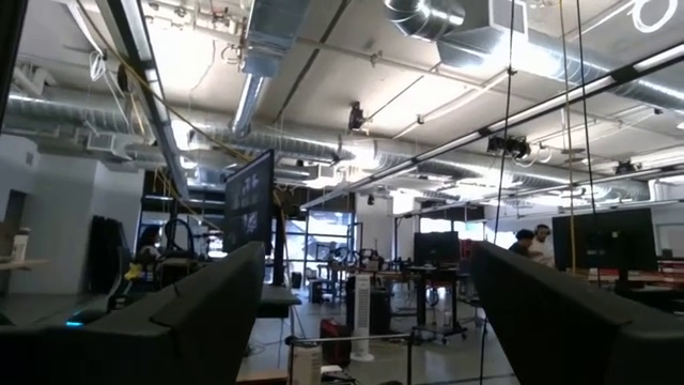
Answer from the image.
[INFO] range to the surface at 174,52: 2.91 metres
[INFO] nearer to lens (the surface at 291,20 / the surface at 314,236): the surface at 291,20
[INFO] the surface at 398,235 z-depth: 5.04 metres
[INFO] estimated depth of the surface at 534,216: 5.08 metres
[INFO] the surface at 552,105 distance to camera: 2.81 metres
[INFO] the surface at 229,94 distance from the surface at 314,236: 2.30 metres
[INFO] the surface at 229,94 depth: 3.54 metres
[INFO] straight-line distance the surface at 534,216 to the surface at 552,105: 2.75 metres
